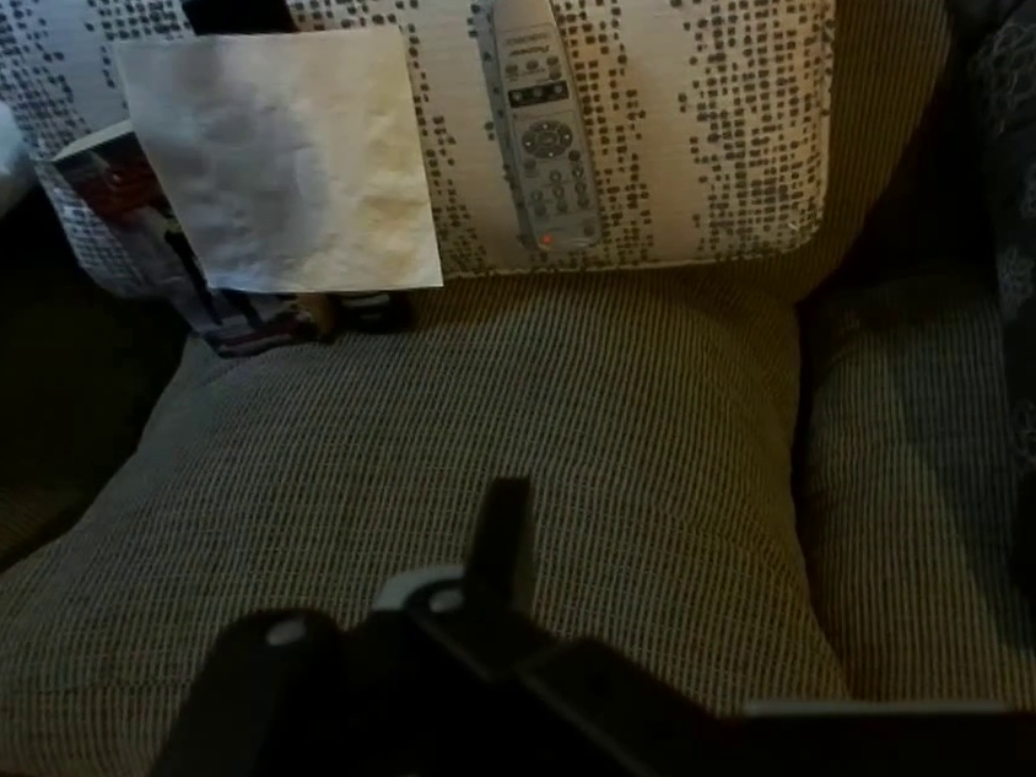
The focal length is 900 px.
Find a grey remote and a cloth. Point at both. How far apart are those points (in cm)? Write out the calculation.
Grey remote: pixel (546, 152), depth: about 54.5 cm
Cloth: pixel (274, 118), depth: about 54.1 cm
Difference across the image: about 16.4 cm
Depth difference = 54.5 - 54.1 = 0.4 cm
Distance = sqrt(difference across the image^2 + depth difference^2) = sqrt(16.4^2 + 0.4^2) = 16.4 cm
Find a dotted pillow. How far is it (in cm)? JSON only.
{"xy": [699, 30], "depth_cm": 53.2}
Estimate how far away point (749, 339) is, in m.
0.719
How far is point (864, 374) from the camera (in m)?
0.707
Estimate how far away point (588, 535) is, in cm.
52.9
